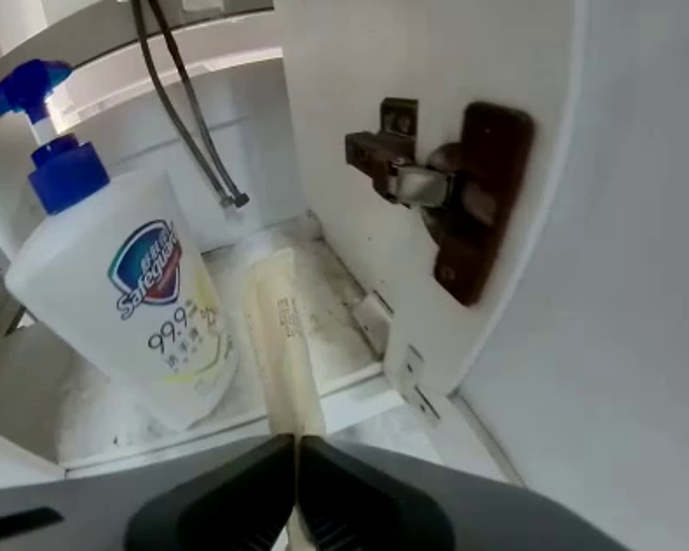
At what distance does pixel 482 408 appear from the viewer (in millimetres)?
95

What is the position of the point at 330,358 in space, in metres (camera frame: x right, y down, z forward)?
(-0.009, 0.059, 0.181)

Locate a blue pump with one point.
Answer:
(67, 175)

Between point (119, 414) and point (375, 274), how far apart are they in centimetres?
21.9

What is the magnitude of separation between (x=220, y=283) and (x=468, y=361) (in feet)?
0.76

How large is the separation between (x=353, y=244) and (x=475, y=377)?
0.14 m

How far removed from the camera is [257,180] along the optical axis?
491 millimetres

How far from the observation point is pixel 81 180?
7.0 cm

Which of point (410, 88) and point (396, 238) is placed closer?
point (410, 88)

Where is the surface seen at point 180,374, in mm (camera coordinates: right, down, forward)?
(-89, 53, 120)

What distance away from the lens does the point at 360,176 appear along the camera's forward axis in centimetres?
16.4

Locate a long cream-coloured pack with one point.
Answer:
[276, 323]

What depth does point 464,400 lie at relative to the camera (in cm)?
10.4

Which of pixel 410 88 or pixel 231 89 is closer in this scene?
pixel 410 88

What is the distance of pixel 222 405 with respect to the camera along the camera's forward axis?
5.99 inches

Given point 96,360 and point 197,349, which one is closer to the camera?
point 96,360

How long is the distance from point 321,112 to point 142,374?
0.700 ft

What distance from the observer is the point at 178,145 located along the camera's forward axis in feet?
1.28

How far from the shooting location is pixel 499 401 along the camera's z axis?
85mm
